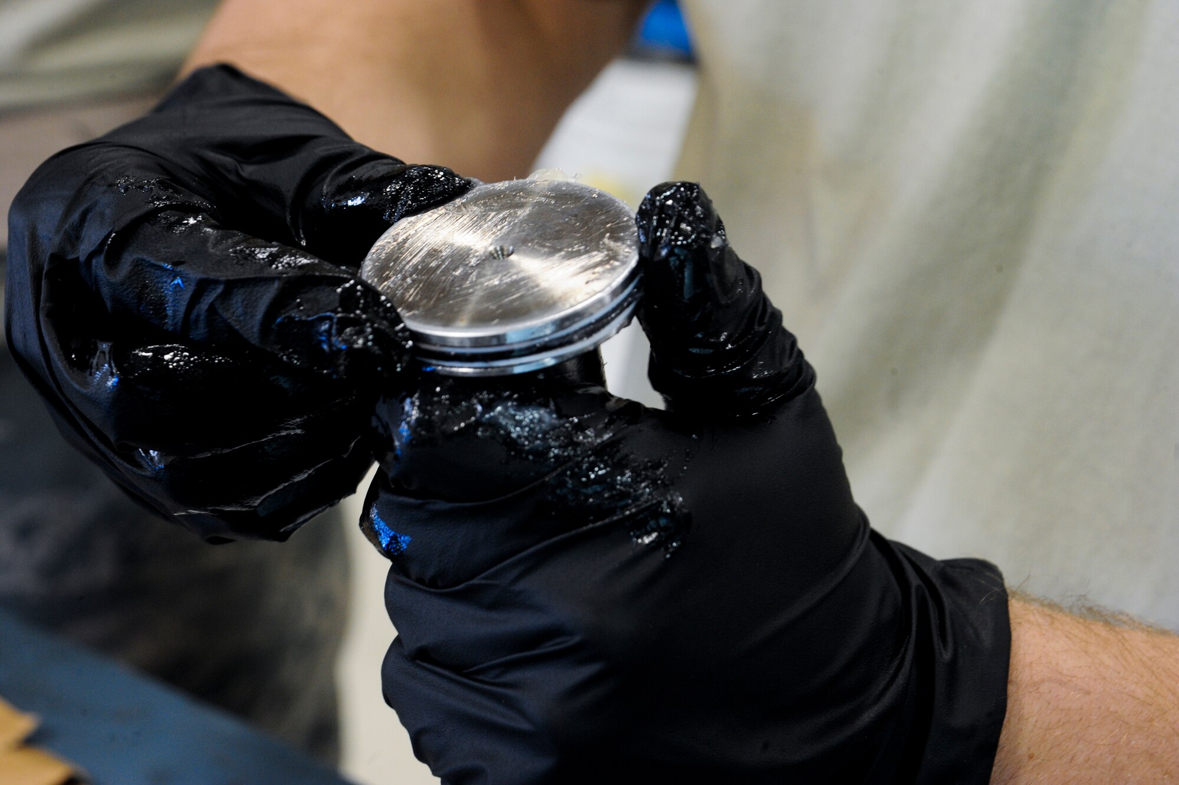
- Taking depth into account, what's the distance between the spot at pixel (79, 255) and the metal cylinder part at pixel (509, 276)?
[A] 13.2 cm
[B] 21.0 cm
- A
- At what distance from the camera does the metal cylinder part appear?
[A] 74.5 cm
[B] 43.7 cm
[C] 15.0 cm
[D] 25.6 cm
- D
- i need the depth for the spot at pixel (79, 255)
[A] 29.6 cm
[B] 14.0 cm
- A
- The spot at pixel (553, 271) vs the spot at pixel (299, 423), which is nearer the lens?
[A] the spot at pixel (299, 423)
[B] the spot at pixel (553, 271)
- B
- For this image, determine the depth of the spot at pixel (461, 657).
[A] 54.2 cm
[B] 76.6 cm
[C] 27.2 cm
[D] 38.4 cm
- C
